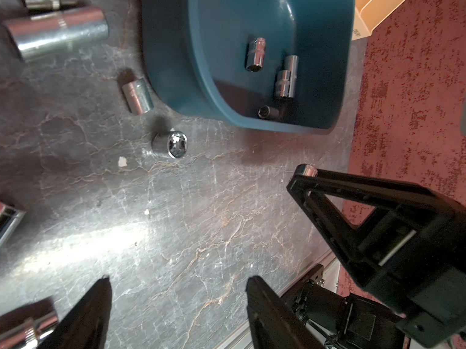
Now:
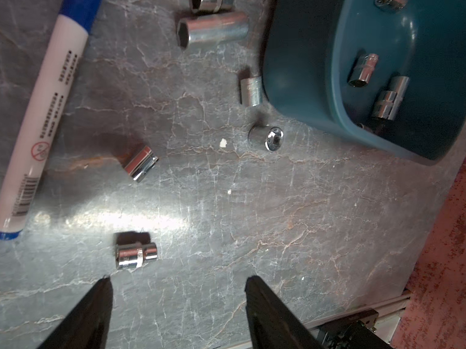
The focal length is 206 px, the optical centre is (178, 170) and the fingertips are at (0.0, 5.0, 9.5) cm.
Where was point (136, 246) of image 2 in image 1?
[24, 326]
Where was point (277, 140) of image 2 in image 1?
[183, 144]
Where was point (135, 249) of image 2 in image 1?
[21, 332]
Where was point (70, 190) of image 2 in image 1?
out of view
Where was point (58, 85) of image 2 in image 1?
out of view
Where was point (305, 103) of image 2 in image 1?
[195, 101]
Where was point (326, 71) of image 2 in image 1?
[194, 70]
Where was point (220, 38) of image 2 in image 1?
[71, 42]
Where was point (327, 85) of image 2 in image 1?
[200, 84]
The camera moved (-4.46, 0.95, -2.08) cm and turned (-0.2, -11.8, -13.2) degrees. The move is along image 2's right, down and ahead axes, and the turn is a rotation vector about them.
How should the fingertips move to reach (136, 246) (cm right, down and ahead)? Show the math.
Match in image 1: (24, 326)
Lens distortion: small
Corrected for the turn = (24, 326) rotated by (0.2, 11.8, 13.2) degrees = (56, 275)
Parallax in x = 56 − 136 = -80 px
Pixels from centre = 56 − 178 = -122 px
Depth = (focal length × move right − pixels from centre × move ahead) ÷ parallax = (206 × (-4.46) − (-122) × (-2.08)) ÷ (-80) = (-918.76 − 253.76) ÷ (-80) = -1172.52 ÷ (-80) = 14.7 cm
Right of the camera ≈ -3.0 cm
Down from the camera ≈ 5.0 cm
From the fingertips = (right, down, depth) − fingertips = (-3.0, 5.0, 14.7) − (0.0, 5.0, 9.5) = (-3.0, 0.0, 5.2) cm
If I closed now, would that point be between the fingertips? no
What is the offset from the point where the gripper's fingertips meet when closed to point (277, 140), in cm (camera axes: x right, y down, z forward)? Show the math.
Match in image 1: (183, 144)
Lens distortion: small
Corrected for the turn = (183, 144) rotated by (0.2, 11.8, 13.2) degrees = (232, 149)
Parallax in x = 232 − 277 = -45 px
Pixels from centre = 232 − 178 = 54 px
Depth = (focal length × move right − pixels from centre × move ahead) ÷ parallax = (206 × (-4.46) − 54 × (-2.08)) ÷ (-45) = (-918.76 − (-112.32)) ÷ (-45) = -806.44 ÷ (-45) = 17.9 cm
Right of the camera = (x − centre x) × depth ÷ focal length = (277 − 178) × 17.9 ÷ 206 = 8.6 cm
Down from the camera = (y − centre y) × depth ÷ focal length = (140 − 170) × 17.9 ÷ 206 = -2.6 cm
From the fingertips = (right, down, depth) − fingertips = (8.6, -2.6, 17.9) − (0.0, 5.0, 9.5) = (8.6, -7.6, 8.4) cm
If I closed now, would that point be between the fingertips? no
